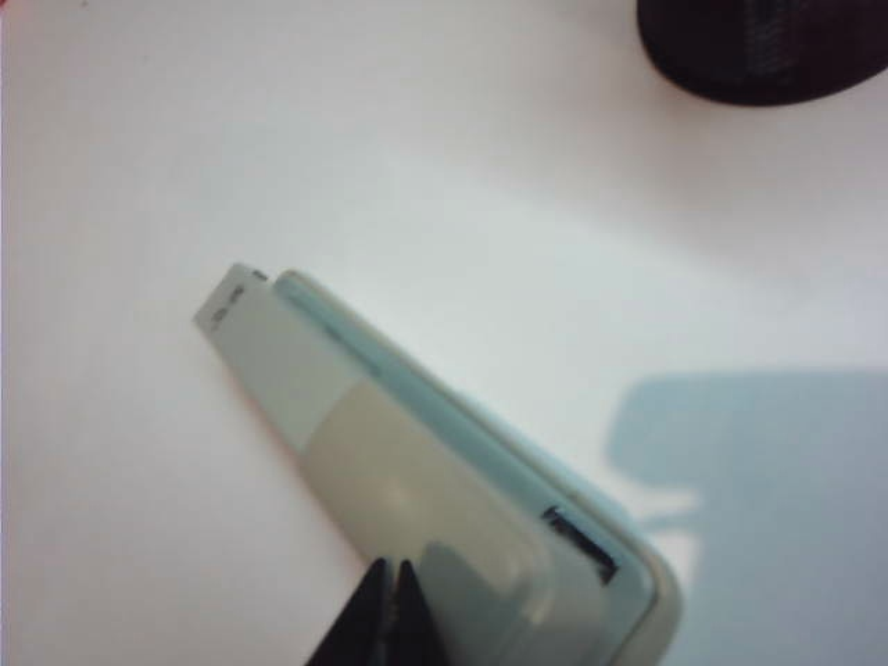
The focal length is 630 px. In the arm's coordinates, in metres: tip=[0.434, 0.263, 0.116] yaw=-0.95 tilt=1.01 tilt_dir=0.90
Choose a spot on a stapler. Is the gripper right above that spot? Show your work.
Stapler: at (418, 473)
Spot straight below the gripper: (441, 580)
Error right in the picture ≈ -0.006 m
Error up in the picture ≈ 0.019 m
Picture right, in the arm's axes = (cos(yaw), sin(yaw)) = (cos(-0.95), sin(-0.95)) = (0.582, -0.813)
Picture up, in the arm's axes = (-sin(yaw), cos(yaw)) = (0.813, 0.582)
Move = error right × picture right + error up × picture up = -0.006 × (0.582, -0.813) + 0.019 × (0.813, 0.582) = (0.012, 0.016) m
Goal = tip + move = (0.434, 0.263) + (0.012, 0.016) = (0.446, 0.279) m
Distance to move = √(0.012² + 0.016²) = 0.02000 m
Lined up (within 0.02 m)? 0.02000 ≥ 0.02, so no
